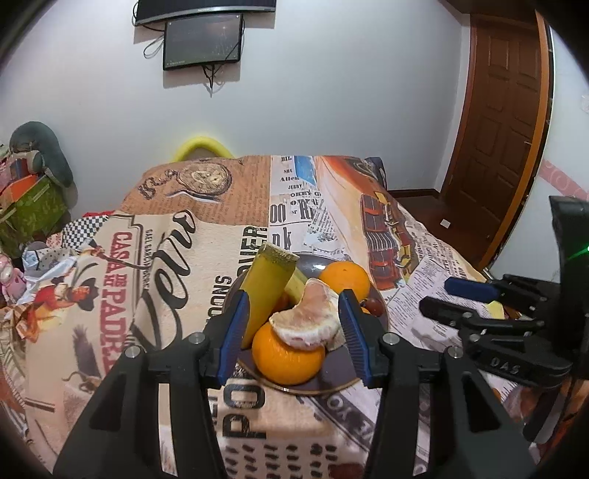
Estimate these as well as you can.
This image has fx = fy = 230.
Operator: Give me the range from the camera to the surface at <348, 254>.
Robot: ~34.8 cm
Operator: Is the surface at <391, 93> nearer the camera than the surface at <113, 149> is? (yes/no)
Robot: no
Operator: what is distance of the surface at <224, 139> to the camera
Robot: ~114.3 cm
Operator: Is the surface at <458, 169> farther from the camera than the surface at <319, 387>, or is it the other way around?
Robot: the surface at <458, 169>
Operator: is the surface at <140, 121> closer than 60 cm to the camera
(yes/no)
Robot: no
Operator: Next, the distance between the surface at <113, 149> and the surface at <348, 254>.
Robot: ~134.1 cm
